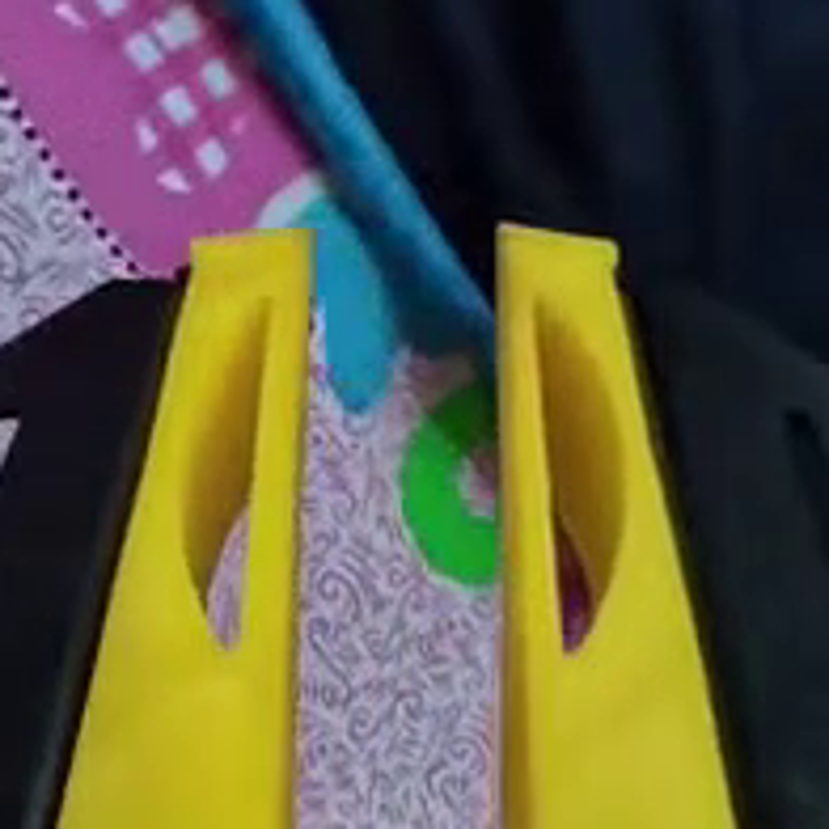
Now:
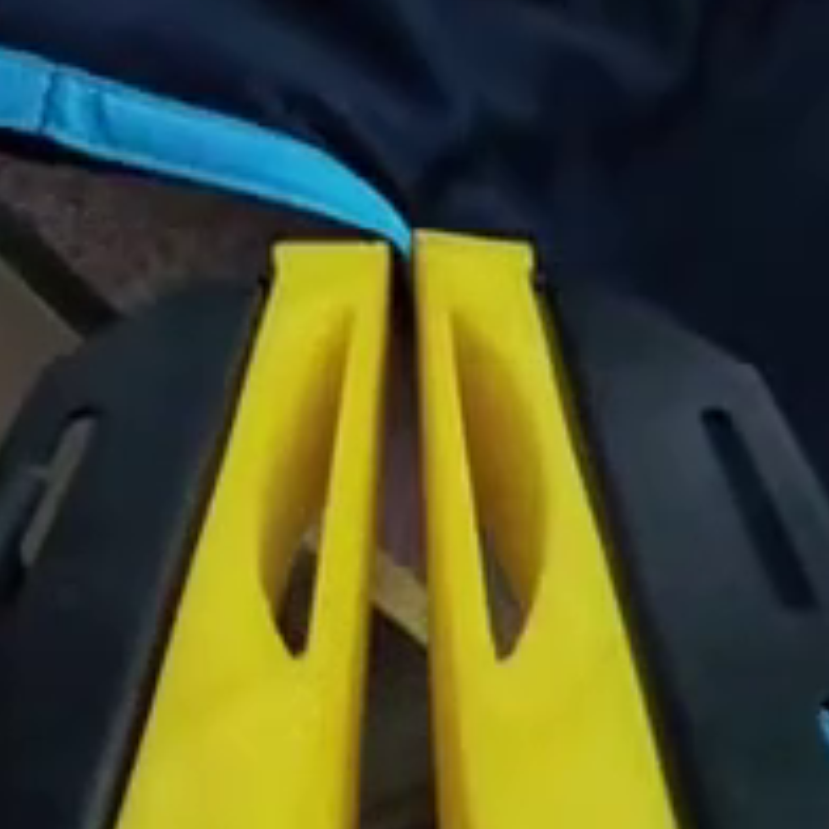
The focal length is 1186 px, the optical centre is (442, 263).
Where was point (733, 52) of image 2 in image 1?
[532, 166]
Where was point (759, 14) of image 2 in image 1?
[566, 129]
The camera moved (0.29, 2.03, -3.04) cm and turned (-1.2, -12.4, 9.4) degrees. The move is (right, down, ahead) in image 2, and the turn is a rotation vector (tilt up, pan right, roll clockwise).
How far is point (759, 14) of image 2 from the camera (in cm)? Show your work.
In image 1: (566, 129)
Lens distortion: too large to triangulate
Depth: about 36.1 cm
